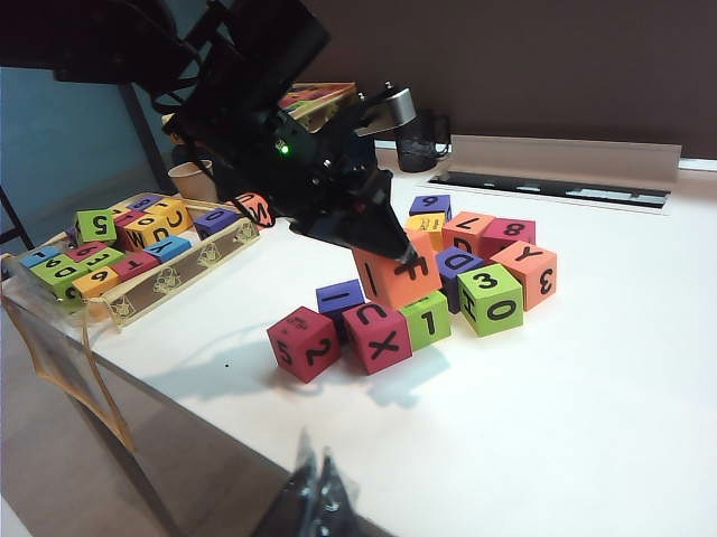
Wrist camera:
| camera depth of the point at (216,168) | 91.1 centimeters |
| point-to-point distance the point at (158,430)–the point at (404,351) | 122.6 centimeters |
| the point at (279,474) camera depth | 44.4 centimeters |
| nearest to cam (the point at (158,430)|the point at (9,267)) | the point at (9,267) |
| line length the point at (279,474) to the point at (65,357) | 46.2 centimeters |
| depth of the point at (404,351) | 52.1 centimeters |
